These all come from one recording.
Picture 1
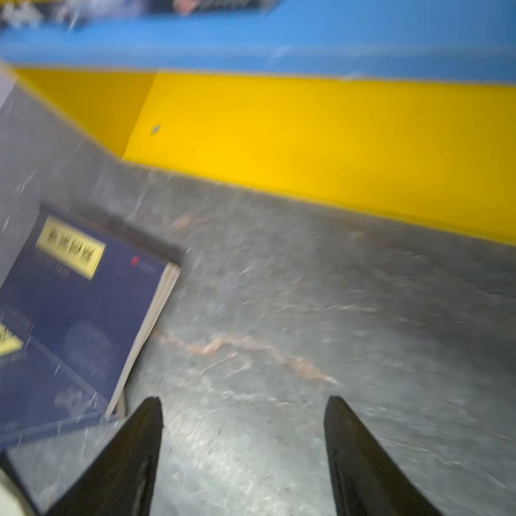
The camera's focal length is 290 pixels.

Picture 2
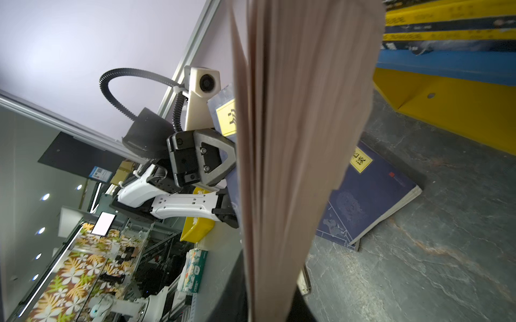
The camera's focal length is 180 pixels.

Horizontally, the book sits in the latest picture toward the right.
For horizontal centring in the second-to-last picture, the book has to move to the right.
